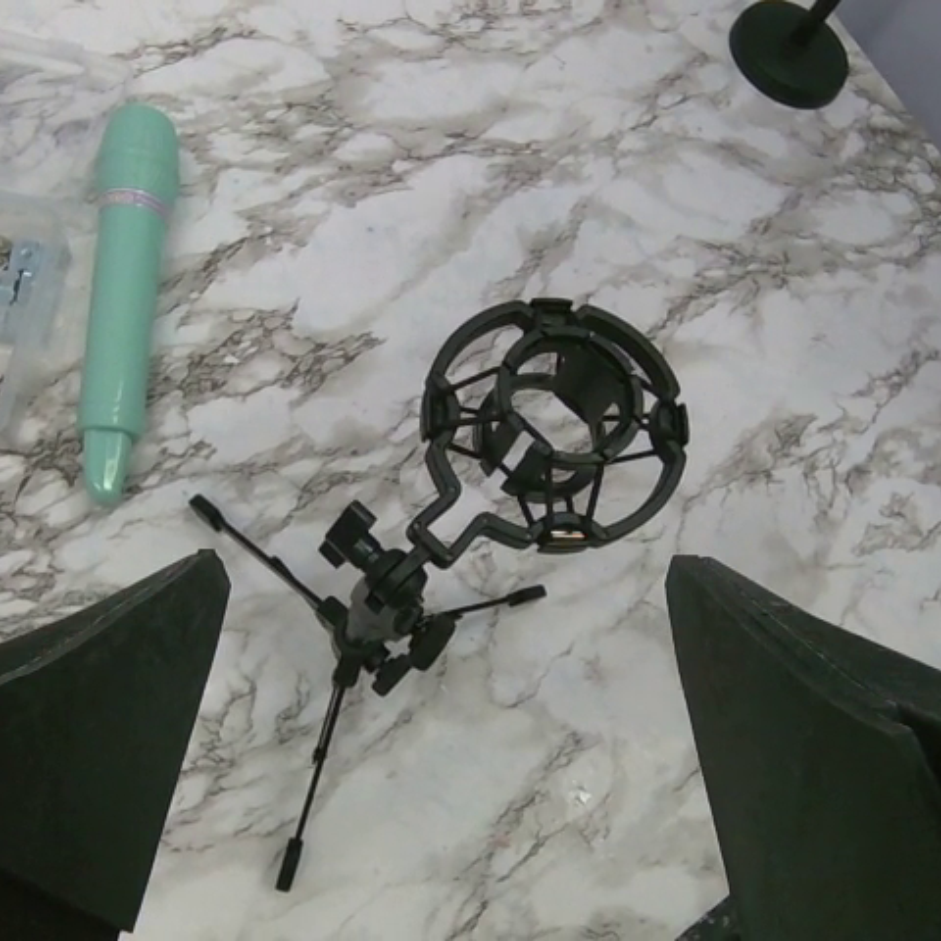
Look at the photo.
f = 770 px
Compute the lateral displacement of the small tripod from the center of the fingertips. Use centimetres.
Left by 2.5 cm.
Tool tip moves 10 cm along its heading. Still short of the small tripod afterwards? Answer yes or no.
No.
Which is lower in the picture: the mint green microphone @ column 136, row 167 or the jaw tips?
The jaw tips.
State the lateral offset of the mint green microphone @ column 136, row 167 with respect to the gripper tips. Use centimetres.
Left by 18.9 cm.
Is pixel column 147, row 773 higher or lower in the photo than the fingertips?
Lower.
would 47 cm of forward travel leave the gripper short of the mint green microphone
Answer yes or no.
No.
